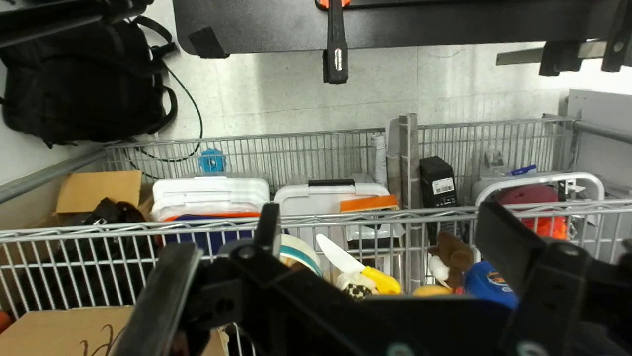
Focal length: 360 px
which is nearer, point (553, 291) or point (613, 338)
Answer:
Point (553, 291)
What's the distance from my viewpoint to point (261, 168)?
Answer:
Approx. 43.1 inches
Which is the far one, point (223, 94) or point (485, 234)?
Answer:
Point (223, 94)
